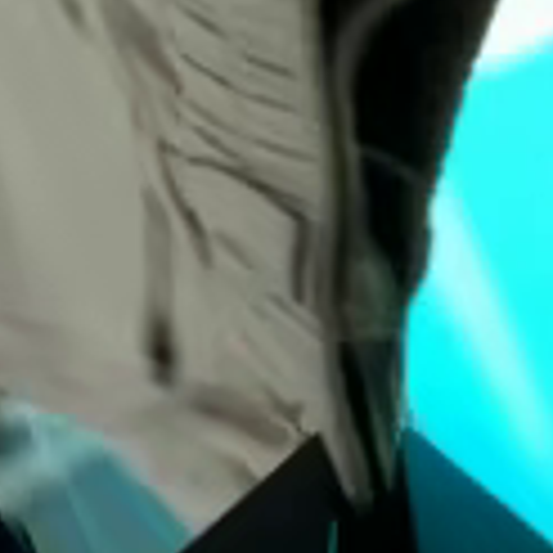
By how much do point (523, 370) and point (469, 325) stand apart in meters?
0.020

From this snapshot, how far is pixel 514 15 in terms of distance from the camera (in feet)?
0.794

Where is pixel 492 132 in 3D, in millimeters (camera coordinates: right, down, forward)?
(54, -36, 260)

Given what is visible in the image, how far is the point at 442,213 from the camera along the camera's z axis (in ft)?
0.930

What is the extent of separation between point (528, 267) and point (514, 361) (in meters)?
0.032

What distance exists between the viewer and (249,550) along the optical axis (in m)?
0.117

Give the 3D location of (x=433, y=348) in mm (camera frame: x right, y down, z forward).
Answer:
(47, 22, 310)

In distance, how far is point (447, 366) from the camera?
0.309 meters

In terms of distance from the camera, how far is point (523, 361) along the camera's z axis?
28.6cm

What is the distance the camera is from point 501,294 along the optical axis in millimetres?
281

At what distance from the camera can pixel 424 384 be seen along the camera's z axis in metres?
0.319

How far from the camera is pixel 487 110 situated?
0.848 feet

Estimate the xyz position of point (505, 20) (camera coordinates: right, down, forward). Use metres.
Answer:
(0.053, -0.059, 0.244)

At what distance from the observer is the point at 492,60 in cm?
25.2
